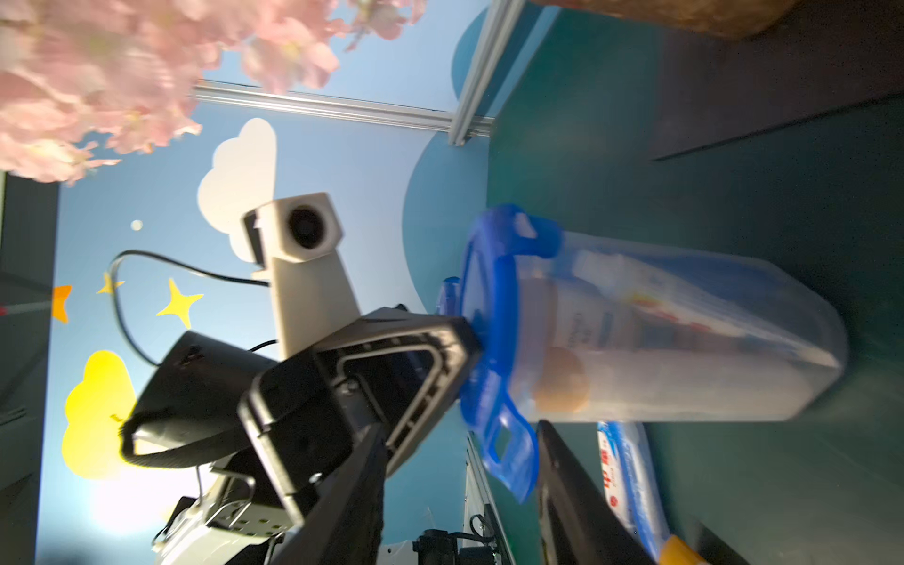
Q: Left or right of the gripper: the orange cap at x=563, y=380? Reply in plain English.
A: For alignment with the orange cap at x=563, y=380, the direction of travel is right.
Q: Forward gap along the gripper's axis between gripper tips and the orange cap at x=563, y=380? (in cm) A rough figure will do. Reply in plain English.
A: Along the gripper's pointing direction, the orange cap at x=563, y=380 lies ahead of the fingertips by 2 cm.
